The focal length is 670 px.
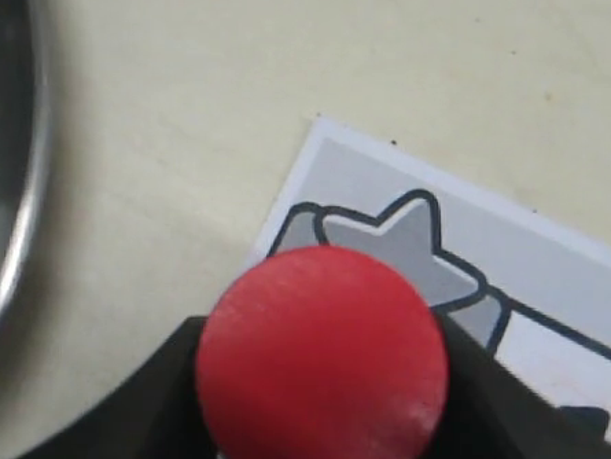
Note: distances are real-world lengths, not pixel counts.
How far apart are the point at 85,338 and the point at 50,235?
0.082 ft

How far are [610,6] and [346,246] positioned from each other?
0.293 ft

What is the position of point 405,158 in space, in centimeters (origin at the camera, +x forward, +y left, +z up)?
(15.8, -2.3, 1.7)

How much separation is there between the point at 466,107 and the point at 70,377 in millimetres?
109

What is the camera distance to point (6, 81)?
152 mm

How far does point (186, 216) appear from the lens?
6.10 inches

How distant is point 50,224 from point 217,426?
0.082 m

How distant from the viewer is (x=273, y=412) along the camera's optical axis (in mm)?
92

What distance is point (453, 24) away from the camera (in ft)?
0.545

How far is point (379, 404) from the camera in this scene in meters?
0.092

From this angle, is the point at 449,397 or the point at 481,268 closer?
the point at 449,397

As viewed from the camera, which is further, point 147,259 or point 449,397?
point 147,259

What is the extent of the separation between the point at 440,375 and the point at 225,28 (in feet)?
0.352

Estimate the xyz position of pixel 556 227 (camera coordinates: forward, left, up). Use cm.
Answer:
(15.5, -5.7, 0.1)

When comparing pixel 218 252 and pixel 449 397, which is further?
pixel 218 252

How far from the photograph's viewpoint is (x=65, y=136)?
0.159 metres

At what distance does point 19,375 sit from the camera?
5.78 inches

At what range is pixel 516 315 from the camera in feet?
0.494

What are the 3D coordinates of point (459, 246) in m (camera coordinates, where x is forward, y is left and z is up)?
(0.154, -0.035, -0.004)

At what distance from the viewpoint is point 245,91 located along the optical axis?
0.531 feet

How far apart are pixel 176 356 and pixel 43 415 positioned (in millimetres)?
63
